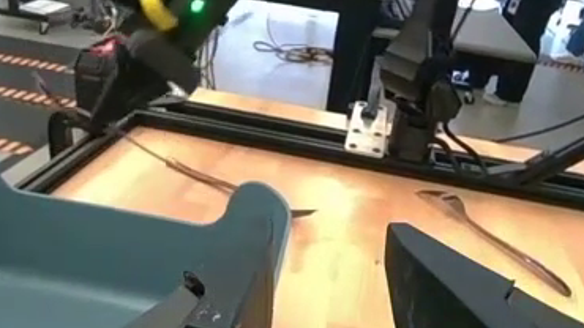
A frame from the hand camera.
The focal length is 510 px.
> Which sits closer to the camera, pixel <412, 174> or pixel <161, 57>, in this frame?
Pixel <161, 57>
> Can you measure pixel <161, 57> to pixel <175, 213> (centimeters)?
20.3 cm
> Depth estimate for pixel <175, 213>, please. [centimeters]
51.6 cm
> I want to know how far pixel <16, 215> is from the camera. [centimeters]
38.9 cm
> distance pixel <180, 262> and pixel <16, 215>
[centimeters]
13.1 cm
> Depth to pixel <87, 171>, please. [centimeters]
56.7 cm
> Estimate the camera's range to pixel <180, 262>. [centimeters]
38.1 cm
